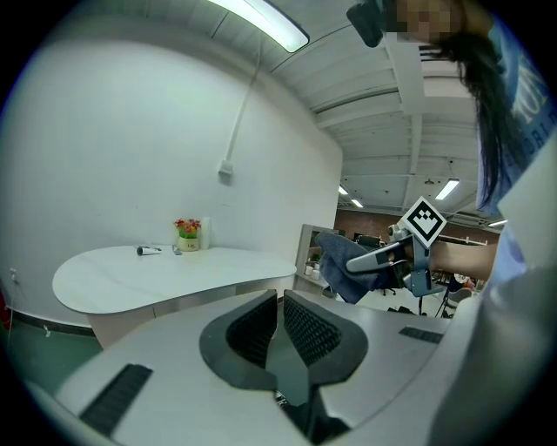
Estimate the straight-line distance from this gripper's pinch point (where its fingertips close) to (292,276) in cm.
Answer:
164.6

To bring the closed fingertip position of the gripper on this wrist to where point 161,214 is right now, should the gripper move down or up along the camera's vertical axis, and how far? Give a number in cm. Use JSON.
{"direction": "up", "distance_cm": 11.7}

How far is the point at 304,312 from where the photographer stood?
0.080 metres

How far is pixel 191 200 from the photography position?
0.764 metres

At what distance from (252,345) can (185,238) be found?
2.701ft

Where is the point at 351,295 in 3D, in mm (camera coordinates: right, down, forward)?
(140, 142, 227)

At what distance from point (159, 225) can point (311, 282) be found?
1572mm

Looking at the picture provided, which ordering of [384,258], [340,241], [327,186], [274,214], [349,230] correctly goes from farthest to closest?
[349,230], [327,186], [274,214], [340,241], [384,258]

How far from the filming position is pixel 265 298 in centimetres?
9.3

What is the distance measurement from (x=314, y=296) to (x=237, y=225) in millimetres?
994

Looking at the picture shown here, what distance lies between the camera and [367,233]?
193.77 inches

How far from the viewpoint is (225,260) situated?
2.359 feet

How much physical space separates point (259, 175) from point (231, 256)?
708 millimetres

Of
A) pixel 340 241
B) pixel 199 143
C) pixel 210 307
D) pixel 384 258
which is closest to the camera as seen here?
pixel 210 307

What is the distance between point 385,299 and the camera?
204.4 cm

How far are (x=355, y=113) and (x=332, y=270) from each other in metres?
1.803

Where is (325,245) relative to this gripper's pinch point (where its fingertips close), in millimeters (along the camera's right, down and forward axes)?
(87, -10, 159)

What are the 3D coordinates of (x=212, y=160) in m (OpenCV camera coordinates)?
(-0.480, -0.453, 0.812)

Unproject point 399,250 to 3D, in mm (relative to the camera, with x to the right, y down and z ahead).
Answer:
(205, 44, 181)

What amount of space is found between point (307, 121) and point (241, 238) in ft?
5.337

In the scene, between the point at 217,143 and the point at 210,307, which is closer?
the point at 210,307

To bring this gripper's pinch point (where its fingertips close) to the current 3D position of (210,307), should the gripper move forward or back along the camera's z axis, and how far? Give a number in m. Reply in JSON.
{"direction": "back", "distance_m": 0.034}

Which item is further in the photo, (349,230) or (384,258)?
(349,230)

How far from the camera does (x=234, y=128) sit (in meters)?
0.864

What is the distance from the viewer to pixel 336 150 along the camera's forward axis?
1.999 metres

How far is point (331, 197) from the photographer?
200.8 cm

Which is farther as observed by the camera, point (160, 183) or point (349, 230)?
point (349, 230)
